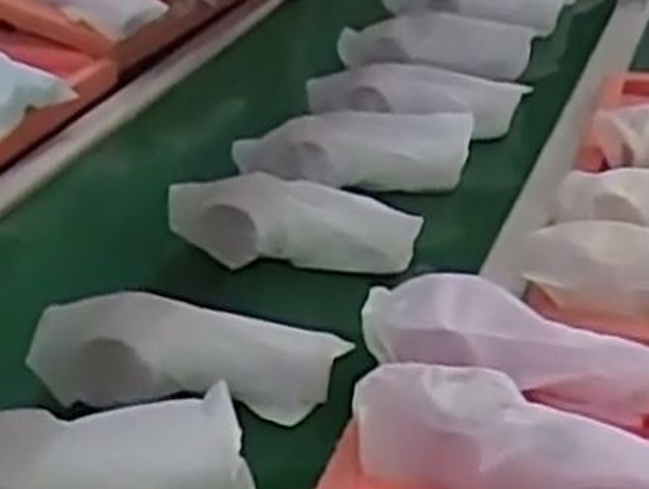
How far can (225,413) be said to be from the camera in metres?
0.63

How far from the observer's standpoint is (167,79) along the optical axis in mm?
1237

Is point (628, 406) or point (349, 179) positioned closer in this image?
point (628, 406)

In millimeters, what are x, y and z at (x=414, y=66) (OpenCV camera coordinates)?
(83, -165, 1046)

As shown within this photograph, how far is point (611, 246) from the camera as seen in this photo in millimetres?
747

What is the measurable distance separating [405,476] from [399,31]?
662 millimetres

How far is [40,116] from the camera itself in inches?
40.10

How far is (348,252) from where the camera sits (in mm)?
825

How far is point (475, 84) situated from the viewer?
1.02 metres

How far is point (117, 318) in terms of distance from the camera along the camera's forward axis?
0.68 meters

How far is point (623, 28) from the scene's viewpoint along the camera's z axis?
132.8 cm

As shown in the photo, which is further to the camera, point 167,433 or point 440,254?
point 440,254

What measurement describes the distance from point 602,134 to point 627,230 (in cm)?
21.3

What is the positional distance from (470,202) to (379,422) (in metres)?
0.46

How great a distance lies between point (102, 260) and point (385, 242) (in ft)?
0.73

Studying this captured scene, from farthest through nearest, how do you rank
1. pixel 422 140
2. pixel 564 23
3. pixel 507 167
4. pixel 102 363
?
pixel 564 23
pixel 507 167
pixel 422 140
pixel 102 363

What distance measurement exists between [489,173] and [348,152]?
0.17 metres

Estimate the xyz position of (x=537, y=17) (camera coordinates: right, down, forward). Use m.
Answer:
(0.245, -0.261, 1.307)

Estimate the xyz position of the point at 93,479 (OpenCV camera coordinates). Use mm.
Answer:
(-126, 127, 596)

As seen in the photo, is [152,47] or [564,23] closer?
[152,47]

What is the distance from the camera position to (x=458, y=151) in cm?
93.2

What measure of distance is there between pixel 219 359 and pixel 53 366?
10.5 centimetres

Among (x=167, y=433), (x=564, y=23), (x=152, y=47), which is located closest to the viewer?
(x=167, y=433)
